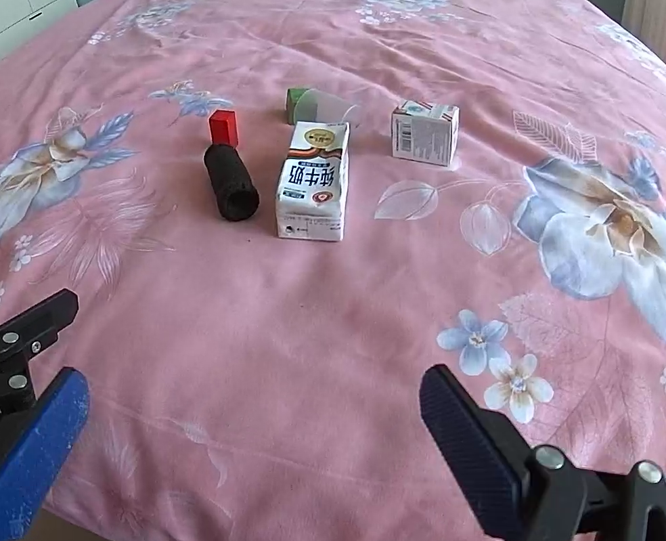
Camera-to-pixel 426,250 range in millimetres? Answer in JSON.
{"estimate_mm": 294}
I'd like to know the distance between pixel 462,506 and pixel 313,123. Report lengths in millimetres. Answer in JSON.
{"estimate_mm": 324}
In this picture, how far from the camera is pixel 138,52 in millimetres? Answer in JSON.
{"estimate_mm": 600}
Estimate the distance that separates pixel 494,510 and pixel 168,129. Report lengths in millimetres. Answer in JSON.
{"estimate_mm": 461}
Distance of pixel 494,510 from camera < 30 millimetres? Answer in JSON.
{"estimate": false}
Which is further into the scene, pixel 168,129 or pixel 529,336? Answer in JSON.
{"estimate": "pixel 168,129"}
